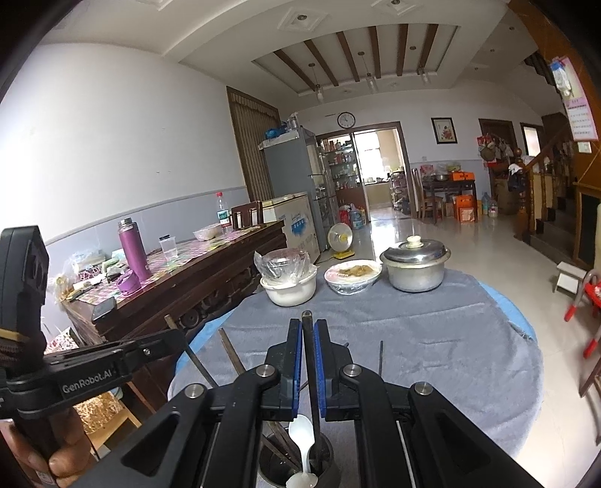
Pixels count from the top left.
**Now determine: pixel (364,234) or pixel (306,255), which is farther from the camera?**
Pixel (364,234) is farther.

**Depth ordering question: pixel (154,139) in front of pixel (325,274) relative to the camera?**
Nope

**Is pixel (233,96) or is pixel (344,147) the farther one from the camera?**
Pixel (344,147) is farther.

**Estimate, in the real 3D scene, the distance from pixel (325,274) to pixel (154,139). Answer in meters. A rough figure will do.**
The distance is about 1.8 m.

